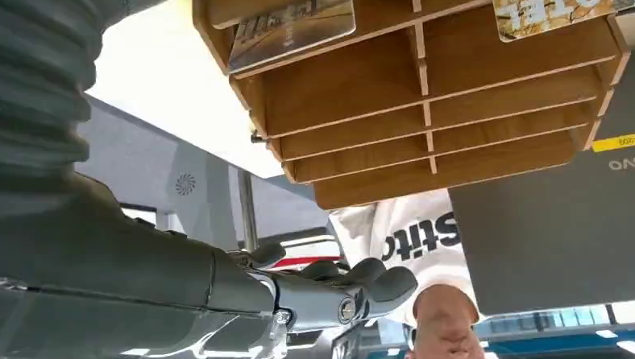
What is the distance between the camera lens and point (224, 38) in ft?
0.59

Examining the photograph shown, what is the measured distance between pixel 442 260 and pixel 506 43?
737mm

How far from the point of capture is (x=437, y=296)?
0.83 metres

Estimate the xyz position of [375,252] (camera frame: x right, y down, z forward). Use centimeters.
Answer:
(15.4, 19.5, 92.7)

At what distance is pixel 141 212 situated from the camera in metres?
3.76

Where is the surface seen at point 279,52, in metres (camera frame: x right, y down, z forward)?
(-0.015, -0.050, 0.137)

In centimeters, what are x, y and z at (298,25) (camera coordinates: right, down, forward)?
(-0.8, -6.3, 14.3)

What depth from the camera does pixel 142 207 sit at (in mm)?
3822

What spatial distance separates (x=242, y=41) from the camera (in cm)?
15.3

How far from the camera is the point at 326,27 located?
0.437ft

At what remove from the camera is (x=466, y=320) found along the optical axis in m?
0.78

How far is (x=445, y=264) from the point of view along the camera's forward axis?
2.750ft

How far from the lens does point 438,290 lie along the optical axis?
836mm
